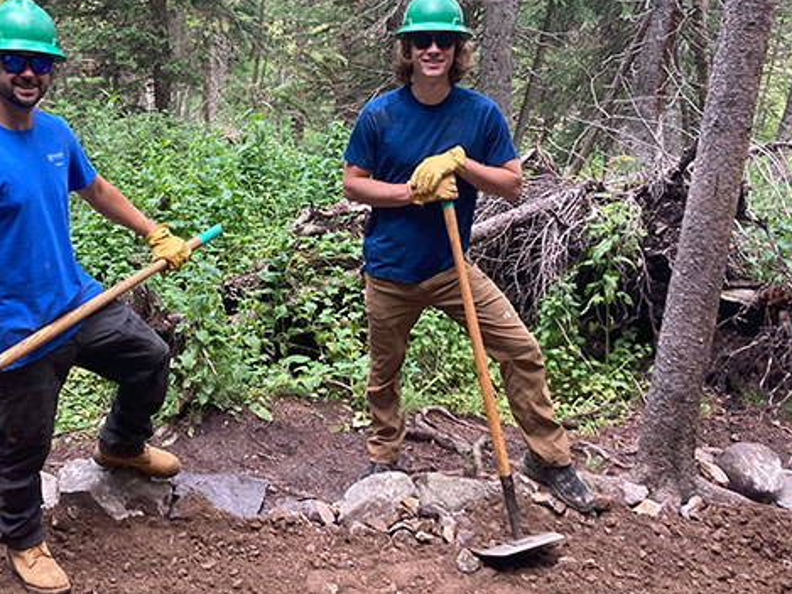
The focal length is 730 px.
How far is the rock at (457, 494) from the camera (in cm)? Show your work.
Endpoints: (416, 494), (498, 491)
Physical span ≈ 37.4 cm
Span in the image = √((498 − 416)² + (494 − 491)²) = 82 px
Depth = focal length × physical span / span in the image = 730 × 37.4 / 82 = 333.0 cm
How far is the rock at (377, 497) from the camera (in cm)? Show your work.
Endpoints: (337, 504), (417, 493)
Physical span ≈ 36.1 cm
Span in the image = √((417 − 337)² + (504 − 493)²) = 81 px
Depth = focal length × physical span / span in the image = 730 × 36.1 / 81 = 325.3 cm
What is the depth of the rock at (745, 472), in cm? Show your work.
Endpoints: (715, 462), (781, 462)
Physical span ≈ 31.3 cm
Span in the image = 781 − 715 = 66 px
Depth = focal length × physical span / span in the image = 730 × 31.3 / 66 = 346.2 cm
